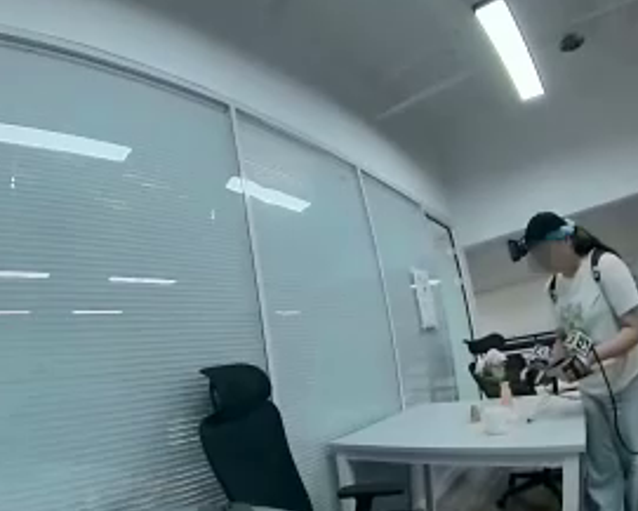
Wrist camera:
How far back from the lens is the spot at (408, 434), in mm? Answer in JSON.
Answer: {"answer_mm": 1463}
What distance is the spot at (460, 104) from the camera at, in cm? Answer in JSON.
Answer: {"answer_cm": 396.2}
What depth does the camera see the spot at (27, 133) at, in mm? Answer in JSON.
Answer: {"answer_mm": 893}
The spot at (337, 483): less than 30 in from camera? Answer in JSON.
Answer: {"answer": false}
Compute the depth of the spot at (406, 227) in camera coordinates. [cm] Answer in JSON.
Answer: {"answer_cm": 297.5}
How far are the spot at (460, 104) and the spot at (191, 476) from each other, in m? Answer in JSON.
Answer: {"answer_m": 4.300}
